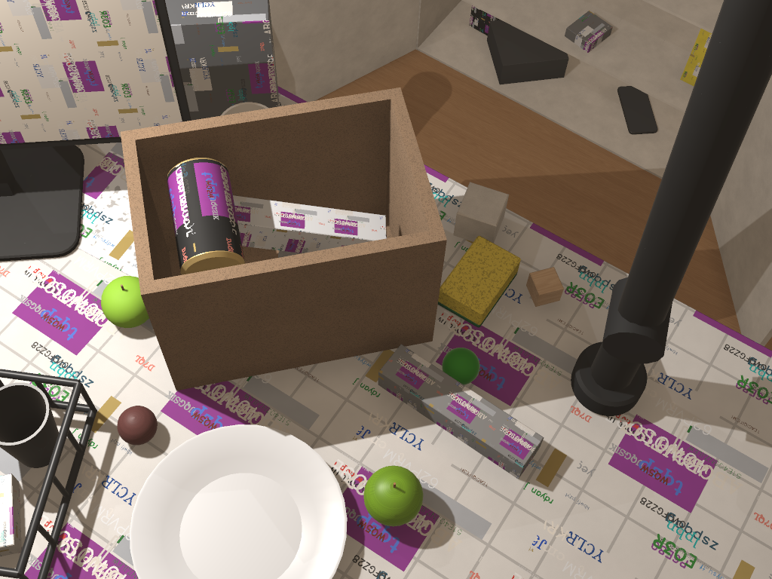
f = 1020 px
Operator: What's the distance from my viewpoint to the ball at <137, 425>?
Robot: It's about 1.090 m away.
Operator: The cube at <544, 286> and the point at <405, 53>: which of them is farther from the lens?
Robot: The point at <405, 53>, I'd say.
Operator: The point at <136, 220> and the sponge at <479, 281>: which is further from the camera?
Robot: The sponge at <479, 281> is deeper.
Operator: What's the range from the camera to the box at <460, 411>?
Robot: Its depth is about 1.113 m.
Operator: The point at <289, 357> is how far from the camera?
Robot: About 1.148 m from the camera.
